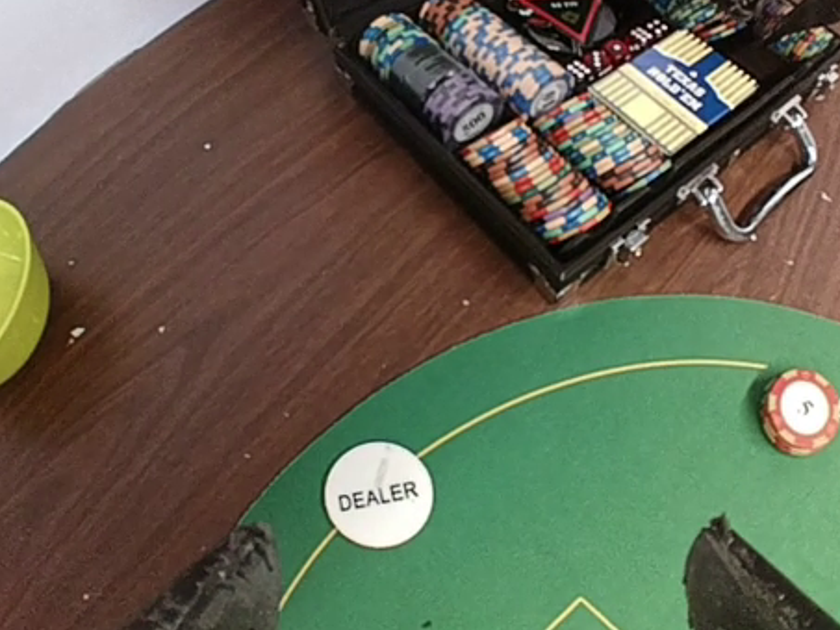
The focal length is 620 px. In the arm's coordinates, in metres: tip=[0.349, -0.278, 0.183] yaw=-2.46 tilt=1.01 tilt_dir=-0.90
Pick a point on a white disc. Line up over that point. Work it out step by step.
White disc: pixel (379, 493)
Going straight down, the gripper lands at: (484, 589)
Error right in the image ≈ -0.045 m
Error up in the image ≈ 0.041 m
Image right, in the arm's axes = (cos(yaw), sin(yaw)) = (cos(-2.46), sin(-2.46)) = (-0.777, -0.630)
Image up, in the arm's axes = (-sin(yaw), cos(yaw)) = (0.630, -0.777)
Move = error right × image right + error up × image up = -0.045 × (-0.777, -0.630) + 0.041 × (0.630, -0.777) = (0.061, -0.004) m
Goal = tip + move = (0.349, -0.278) + (0.061, -0.004) = (0.410, -0.282) m
Distance to move = √(0.061² + (-0.004)²) = 0.061 m
Lined up to begin with (within 0.02 m)? 0.061 ≥ 0.02, so no
